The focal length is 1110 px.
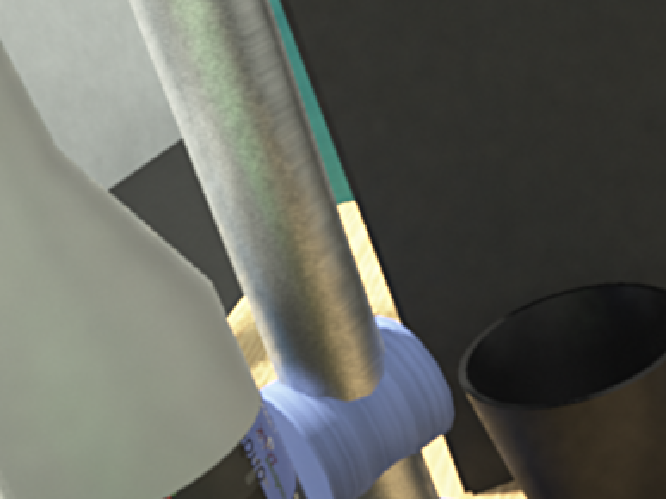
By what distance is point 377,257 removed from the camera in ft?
1.547

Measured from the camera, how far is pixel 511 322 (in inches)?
17.96

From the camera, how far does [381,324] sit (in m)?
0.413

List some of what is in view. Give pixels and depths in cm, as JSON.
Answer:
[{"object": "cup", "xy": [610, 439], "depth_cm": 38.4}, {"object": "bottle", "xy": [73, 326], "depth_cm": 28.4}]

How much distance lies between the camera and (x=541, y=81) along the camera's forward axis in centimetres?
44.6
